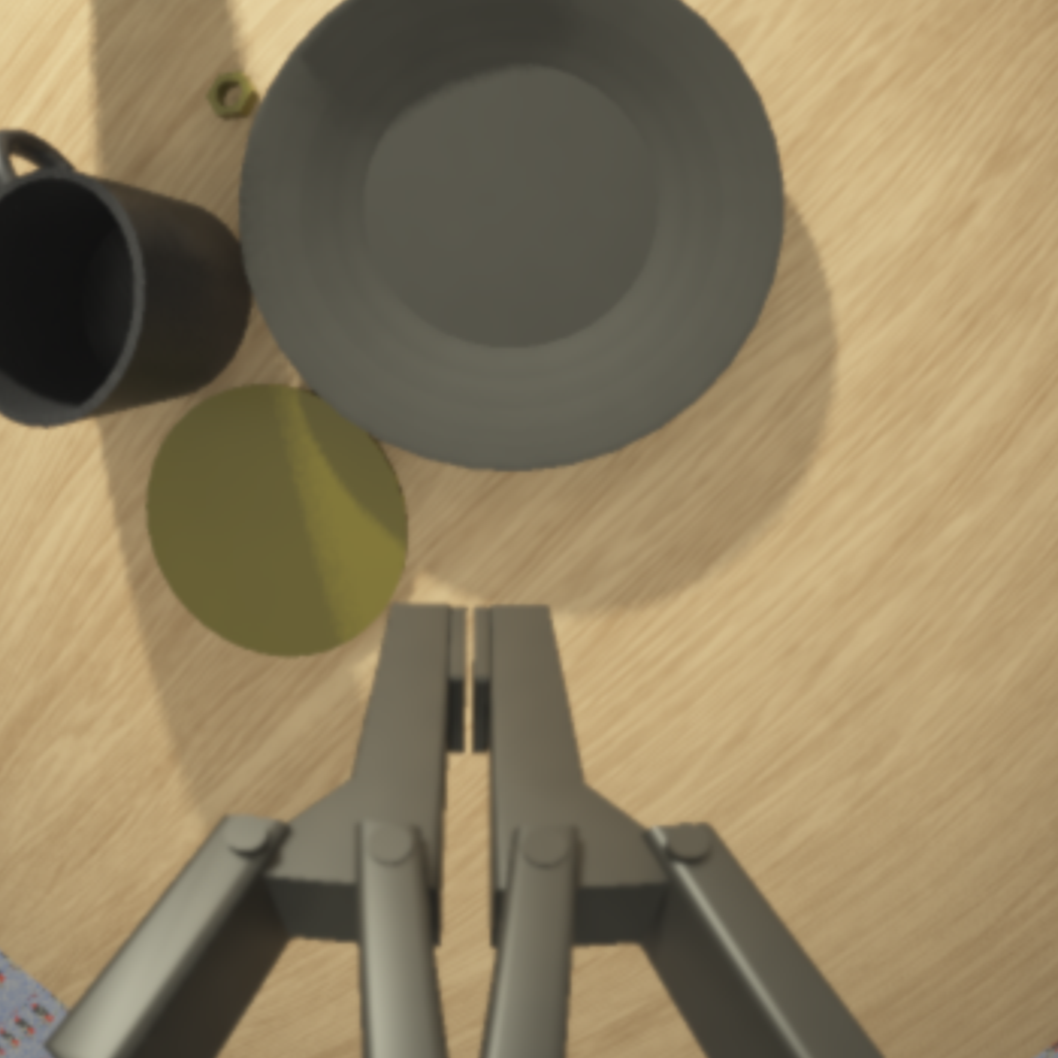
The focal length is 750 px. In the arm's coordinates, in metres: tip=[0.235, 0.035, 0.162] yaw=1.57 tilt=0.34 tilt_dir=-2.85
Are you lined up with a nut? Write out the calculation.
Nut: pixel (222, 92)
Where the gripper would land: (517, 462)
Offset right in the picture ≈ -0.110 m
Offset up in the picture ≈ 0.133 m
Picture right, in the arm's axes = (cos(yaw), sin(yaw)) = (cos(1.57), sin(1.57)) = (0.001, 1.000)
Picture up, in the arm's axes = (-sin(yaw), cos(yaw)) = (-1.000, 0.001)
Move = offset right * picture right + offset up * picture up = -0.110 * (0.001, 1.000) + 0.133 * (-1.000, 0.001) = (-0.133, -0.110) m
Target = tip + move = (0.235, 0.035) + (-0.133, -0.110) = (0.102, -0.075) m
Distance to move = sqrt((-0.133)^2 + (-0.110)^2) = 0.173 m
Lined up (within 0.02 m)? 0.173 >= 0.02, so no
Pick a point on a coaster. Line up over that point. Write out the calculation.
Coaster: pixel (276, 521)
Where the gripper would land: (517, 462)
Offset right in the picture ≈ -0.086 m
Offset up in the picture ≈ -0.025 m
Picture right, in the arm's axes = (cos(yaw), sin(yaw)) = (cos(1.57), sin(1.57)) = (0.001, 1.000)
Picture up, in the arm's axes = (-sin(yaw), cos(yaw)) = (-1.000, 0.001)
Move = offset right * picture right + offset up * picture up = -0.086 * (0.001, 1.000) + (-0.025) * (-1.000, 0.001) = (0.025, -0.086) m
Target = tip + move = (0.235, 0.035) + (0.025, -0.086) = (0.260, -0.051) m
Distance to move = sqrt(0.025^2 + (-0.086)^2) = 0.090 m
Lined up to begin with (within 0.02 m)? 0.090 >= 0.02, so no
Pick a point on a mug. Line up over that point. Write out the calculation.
Mug: pixel (77, 291)
Where the gripper would land: (517, 462)
Offset right in the picture ≈ -0.169 m
Offset up in the picture ≈ 0.061 m
Picture right, in the arm's axes = (cos(yaw), sin(yaw)) = (cos(1.57), sin(1.57)) = (0.001, 1.000)
Picture up, in the arm's axes = (-sin(yaw), cos(yaw)) = (-1.000, 0.001)
Move = offset right * picture right + offset up * picture up = -0.169 * (0.001, 1.000) + 0.061 * (-1.000, 0.001) = (-0.061, -0.169) m
Target = tip + move = (0.235, 0.035) + (-0.061, -0.169) = (0.174, -0.134) m
Distance to move = sqrt((-0.061)^2 + (-0.169)^2) = 0.180 m
Lined up to begin with (within 0.02 m)? 0.180 >= 0.02, so no
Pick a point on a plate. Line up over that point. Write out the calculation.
Plate: pixel (512, 207)
Where the gripper would land: (517, 462)
Offset right in the picture ≈ -0.004 m
Offset up in the picture ≈ 0.087 m
Picture right, in the arm's axes = (cos(yaw), sin(yaw)) = (cos(1.57), sin(1.57)) = (0.001, 1.000)
Picture up, in the arm's axes = (-sin(yaw), cos(yaw)) = (-1.000, 0.001)
Move = offset right * picture right + offset up * picture up = -0.004 * (0.001, 1.000) + 0.087 * (-1.000, 0.001) = (-0.087, -0.004) m
Target = tip + move = (0.235, 0.035) + (-0.087, -0.004) = (0.148, 0.031) m
Distance to move = sqrt((-0.087)^2 + (-0.004)^2) = 0.087 m
Lined up to begin with (within 0.02 m)? 0.087 >= 0.02, so no
